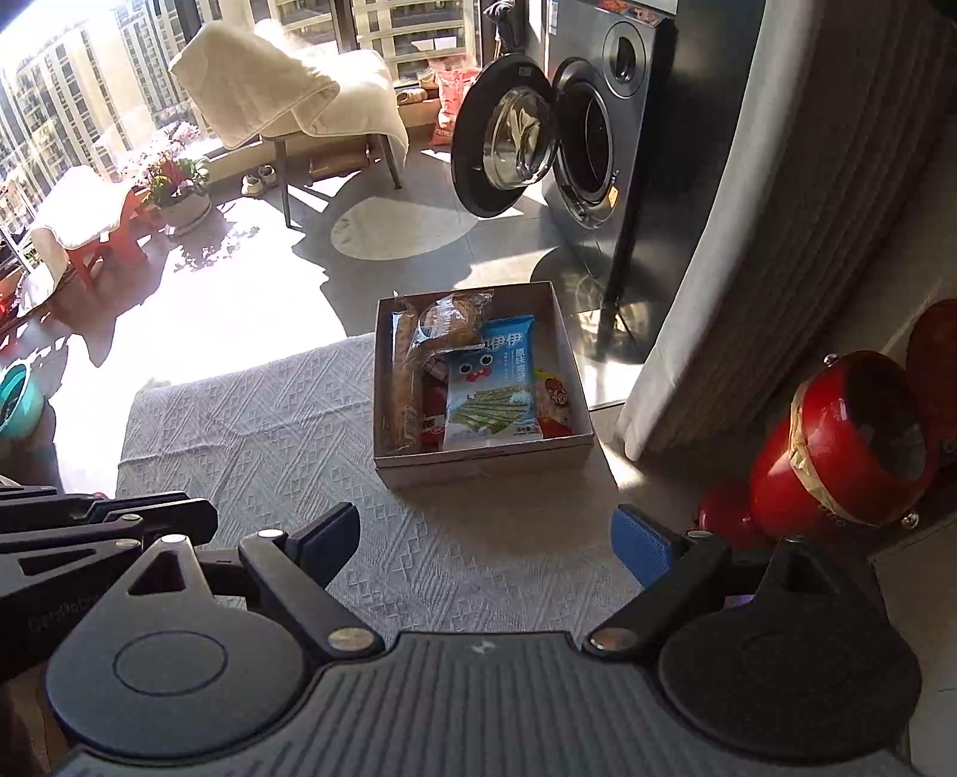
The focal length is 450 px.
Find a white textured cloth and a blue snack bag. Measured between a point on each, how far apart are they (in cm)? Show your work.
White textured cloth: pixel (274, 443), depth ≈ 45.9 cm
Blue snack bag: pixel (490, 406), depth ≈ 40.8 cm
Difference across the image ≈ 24.3 cm
Depth difference = 45.9 - 40.8 = 5.1 cm
Straight-line distance = √(difference across the image² + depth difference²) = √(24.3² + 5.1²) = 24.8 cm
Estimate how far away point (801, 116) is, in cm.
30.3
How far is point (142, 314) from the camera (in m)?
1.377
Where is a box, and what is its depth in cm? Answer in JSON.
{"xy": [400, 470], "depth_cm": 39.5}
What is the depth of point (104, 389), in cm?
119.7
